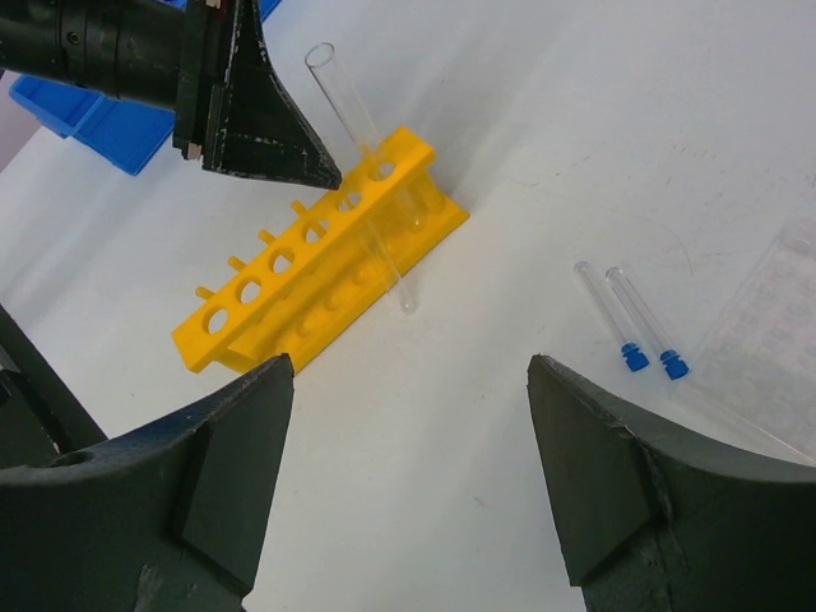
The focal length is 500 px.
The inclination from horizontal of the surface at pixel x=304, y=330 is 13°.
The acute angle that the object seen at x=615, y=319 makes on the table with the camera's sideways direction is 73°.
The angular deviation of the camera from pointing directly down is 31°.
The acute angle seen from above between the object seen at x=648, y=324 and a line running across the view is 71°.
